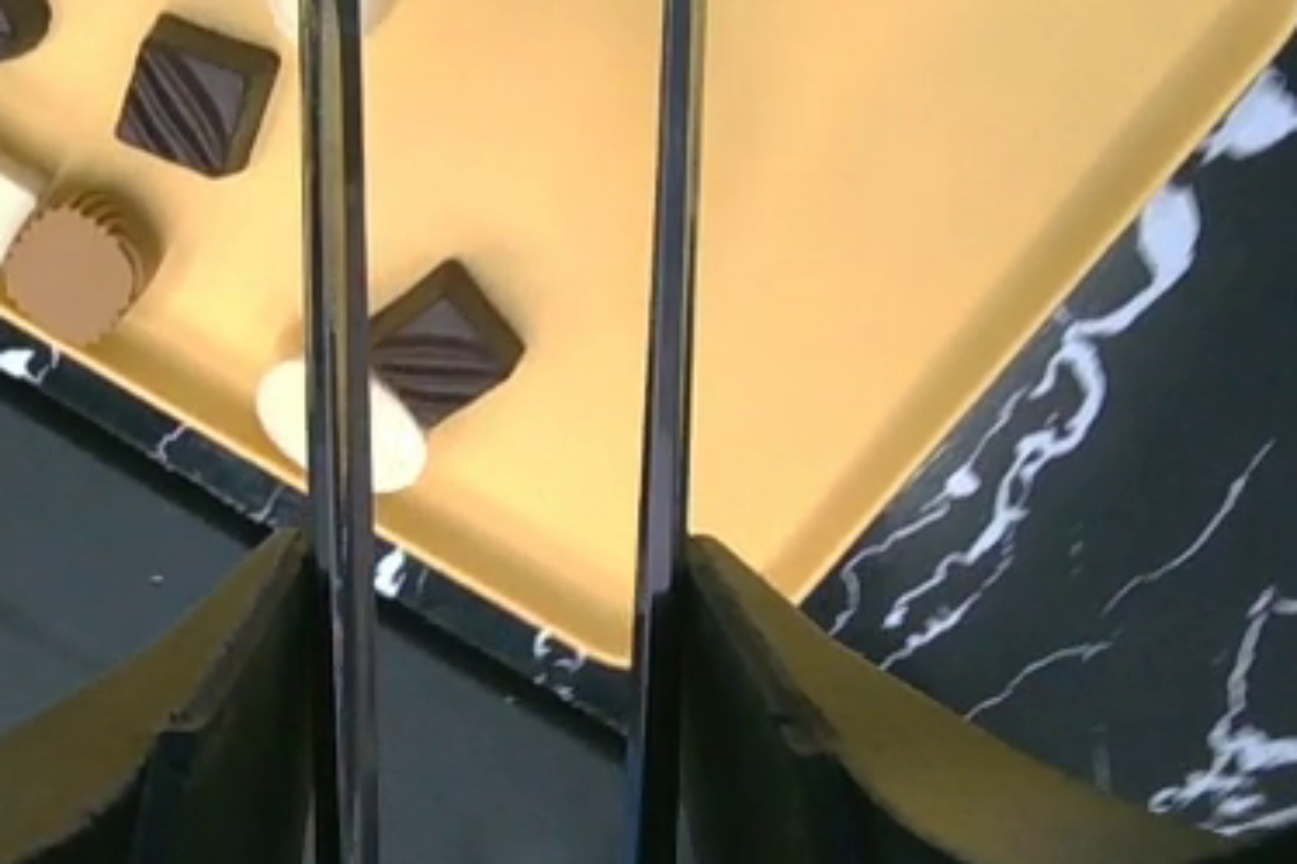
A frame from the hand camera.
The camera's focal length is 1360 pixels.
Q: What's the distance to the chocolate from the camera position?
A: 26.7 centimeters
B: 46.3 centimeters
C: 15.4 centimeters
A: A
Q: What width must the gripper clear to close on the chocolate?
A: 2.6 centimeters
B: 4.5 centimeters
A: A
